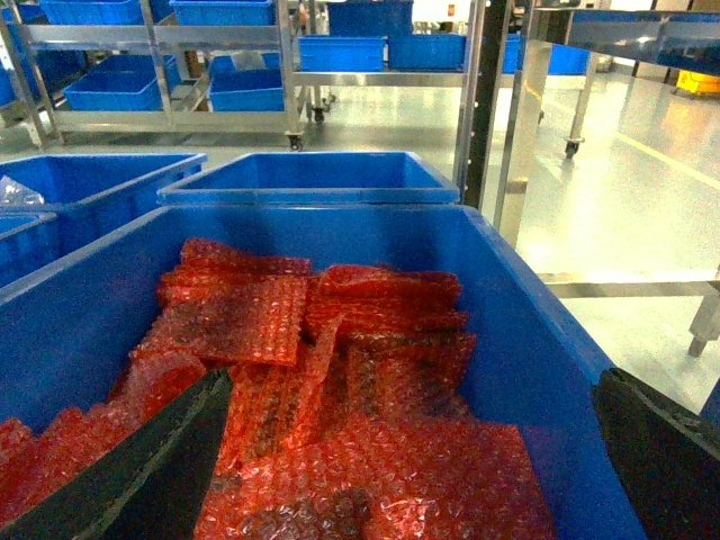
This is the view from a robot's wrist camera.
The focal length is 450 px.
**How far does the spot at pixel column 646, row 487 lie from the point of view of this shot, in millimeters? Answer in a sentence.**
From where the picture was taken, the spot at pixel column 646, row 487 is about 84 mm away.

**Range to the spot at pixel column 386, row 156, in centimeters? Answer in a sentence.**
From the viewpoint of this photo, the spot at pixel column 386, row 156 is 94.4 cm away.

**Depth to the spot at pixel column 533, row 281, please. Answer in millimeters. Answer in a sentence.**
The distance between the lens and the spot at pixel column 533, row 281 is 305 mm.

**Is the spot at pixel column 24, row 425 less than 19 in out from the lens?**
yep

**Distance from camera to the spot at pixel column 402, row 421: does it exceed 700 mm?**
nope

